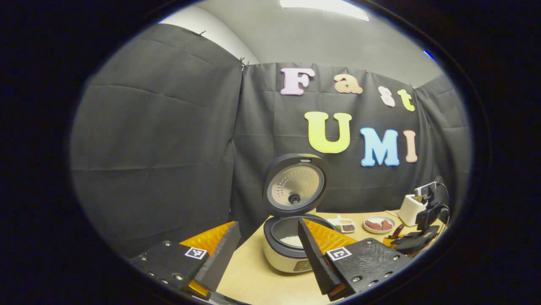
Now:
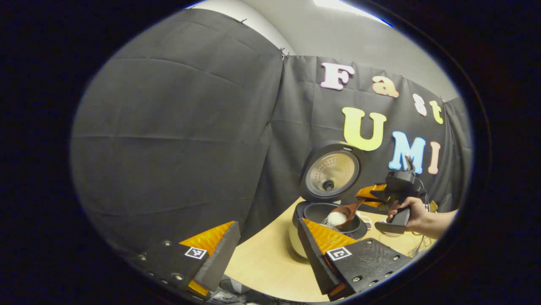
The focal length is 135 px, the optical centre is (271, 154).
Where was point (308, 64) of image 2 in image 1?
[267, 72]
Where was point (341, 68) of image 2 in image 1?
[301, 72]
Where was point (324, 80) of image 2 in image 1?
[284, 87]
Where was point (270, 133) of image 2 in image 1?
[234, 150]
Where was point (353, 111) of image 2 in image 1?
[315, 115]
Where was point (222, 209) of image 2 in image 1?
[200, 231]
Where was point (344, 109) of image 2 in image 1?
[306, 114]
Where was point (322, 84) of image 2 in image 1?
[282, 91]
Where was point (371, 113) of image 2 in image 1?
[335, 114]
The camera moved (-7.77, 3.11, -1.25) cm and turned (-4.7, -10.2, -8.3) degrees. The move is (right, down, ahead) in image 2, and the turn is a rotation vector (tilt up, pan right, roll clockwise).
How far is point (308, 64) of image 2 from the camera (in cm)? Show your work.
Match in image 1: (267, 72)
Lens distortion: too large to triangulate
Estimated depth ≈ 95.5 cm
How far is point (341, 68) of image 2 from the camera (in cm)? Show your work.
Match in image 1: (301, 72)
Lens distortion: too large to triangulate
Estimated depth ≈ 84.9 cm
